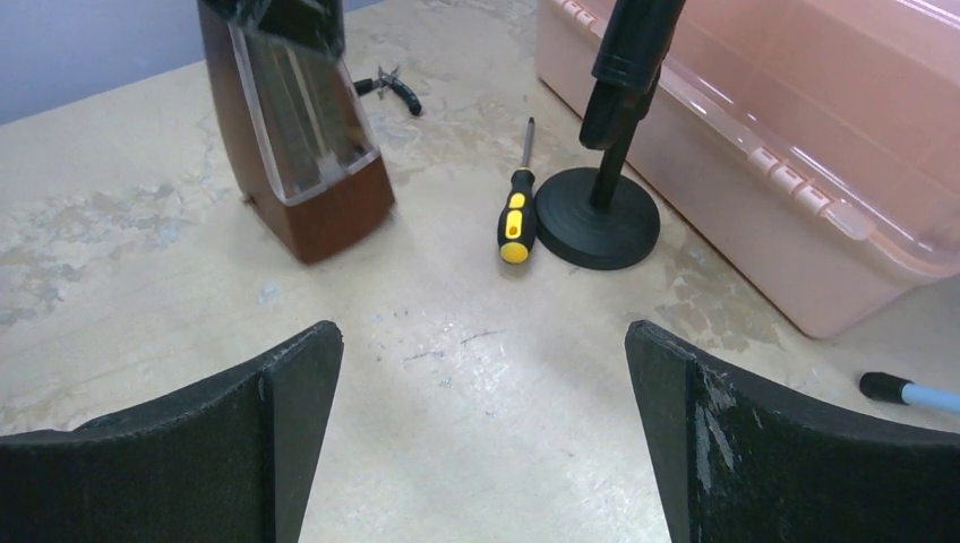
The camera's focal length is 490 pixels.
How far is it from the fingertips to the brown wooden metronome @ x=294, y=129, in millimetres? Estimated at 223 mm.
